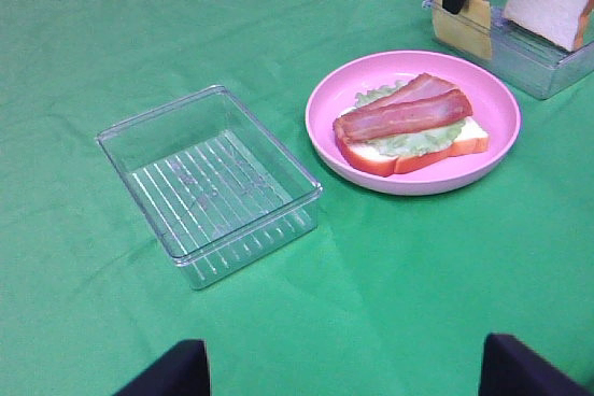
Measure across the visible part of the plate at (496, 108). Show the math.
Actual size ≈ 20.7 cm
Edge pixels: (306, 123), (520, 123)
Apparent size = 520 − 306 = 214 px
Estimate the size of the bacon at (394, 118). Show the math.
Actual size ≈ 13.6 cm
Edge pixels: (334, 131), (469, 103)
Apparent size = √((469 − 334)² + (131 − 103)²) = 138 px
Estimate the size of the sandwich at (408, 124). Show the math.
Actual size ≈ 13.7 cm
Edge pixels: (337, 145), (471, 107)
Apparent size = √((471 − 337)² + (145 − 107)²) = 139 px
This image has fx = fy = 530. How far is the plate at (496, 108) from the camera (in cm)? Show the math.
Distance = focal length × actual size ÷ apparent size = 530 × 20.7 ÷ 214 = 51.3 cm
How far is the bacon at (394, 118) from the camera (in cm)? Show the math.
Distance = focal length × actual size ÷ apparent size = 530 × 13.6 ÷ 138 = 52.2 cm
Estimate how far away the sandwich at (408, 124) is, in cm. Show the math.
Distance = focal length × actual size ÷ apparent size = 530 × 13.7 ÷ 139 = 52.2 cm
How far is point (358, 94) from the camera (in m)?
0.56
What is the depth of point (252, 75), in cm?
63.3
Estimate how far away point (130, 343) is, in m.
0.41
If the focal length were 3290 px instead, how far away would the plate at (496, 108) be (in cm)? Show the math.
Distance = focal length × actual size ÷ apparent size = 3290 × 20.7 ÷ 214 = 318.2 cm
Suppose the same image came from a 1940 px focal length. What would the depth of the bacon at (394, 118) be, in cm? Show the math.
Distance = focal length × actual size ÷ apparent size = 1940 × 13.6 ÷ 138 = 191.2 cm
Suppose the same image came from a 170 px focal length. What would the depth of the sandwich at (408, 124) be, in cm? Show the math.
Distance = focal length × actual size ÷ apparent size = 170 × 13.7 ÷ 139 = 16.8 cm
